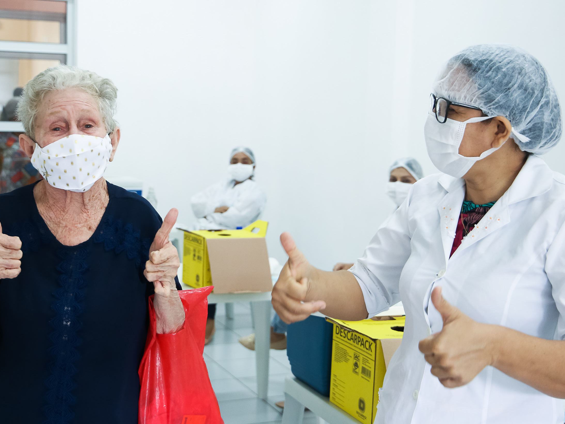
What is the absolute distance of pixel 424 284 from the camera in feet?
3.59

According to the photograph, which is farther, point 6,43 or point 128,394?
point 6,43

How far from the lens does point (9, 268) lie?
1.03 meters

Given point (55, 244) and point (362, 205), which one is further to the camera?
point (362, 205)

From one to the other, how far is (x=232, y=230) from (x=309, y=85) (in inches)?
97.0

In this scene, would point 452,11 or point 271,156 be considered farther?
point 271,156

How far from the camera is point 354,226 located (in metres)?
3.99

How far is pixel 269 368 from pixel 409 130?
1745 millimetres

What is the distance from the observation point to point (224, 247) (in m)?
2.53

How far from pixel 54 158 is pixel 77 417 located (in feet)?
1.87

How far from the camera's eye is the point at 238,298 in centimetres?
269

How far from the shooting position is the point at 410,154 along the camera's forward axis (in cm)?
343

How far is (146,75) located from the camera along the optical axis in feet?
17.7

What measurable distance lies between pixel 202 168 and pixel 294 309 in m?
4.80

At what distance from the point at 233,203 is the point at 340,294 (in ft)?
12.2

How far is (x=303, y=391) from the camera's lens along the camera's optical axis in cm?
177

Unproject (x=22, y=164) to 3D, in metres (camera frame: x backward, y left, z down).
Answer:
(-4.96, 2.50, -0.45)

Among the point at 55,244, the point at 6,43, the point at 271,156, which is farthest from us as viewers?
the point at 271,156

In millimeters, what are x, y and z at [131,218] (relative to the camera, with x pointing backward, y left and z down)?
(-1253, 363, 14)

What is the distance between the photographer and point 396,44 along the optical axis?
11.5 feet

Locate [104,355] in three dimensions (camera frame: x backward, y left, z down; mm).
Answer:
(-1170, 399, 323)

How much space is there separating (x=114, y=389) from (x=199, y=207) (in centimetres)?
394

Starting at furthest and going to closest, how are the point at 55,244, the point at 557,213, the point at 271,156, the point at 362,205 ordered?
1. the point at 271,156
2. the point at 362,205
3. the point at 55,244
4. the point at 557,213
